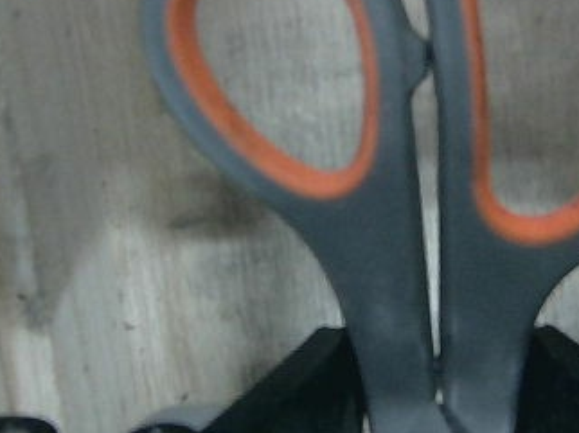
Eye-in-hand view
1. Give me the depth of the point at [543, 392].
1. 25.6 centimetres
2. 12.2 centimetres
2
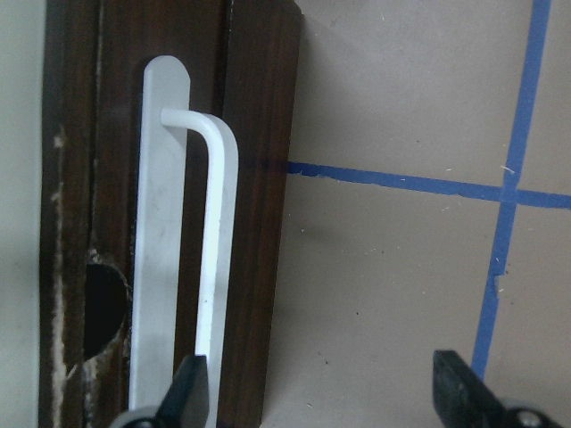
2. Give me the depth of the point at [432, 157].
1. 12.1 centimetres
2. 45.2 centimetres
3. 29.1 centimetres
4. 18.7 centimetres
3
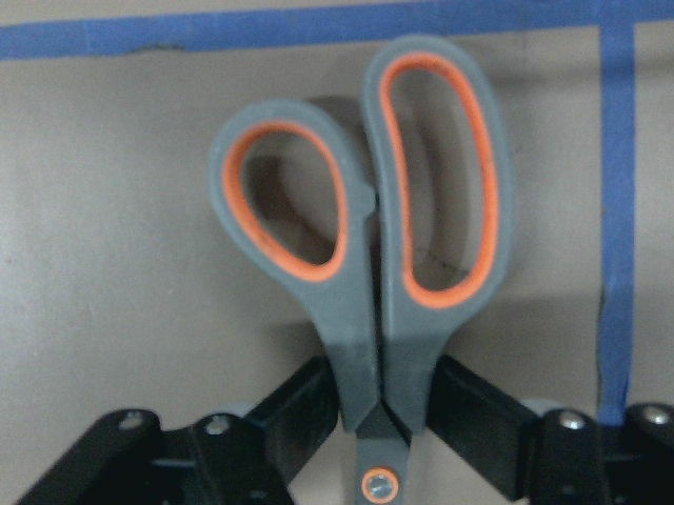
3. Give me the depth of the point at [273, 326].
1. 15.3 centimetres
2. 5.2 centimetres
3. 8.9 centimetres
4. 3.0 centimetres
1
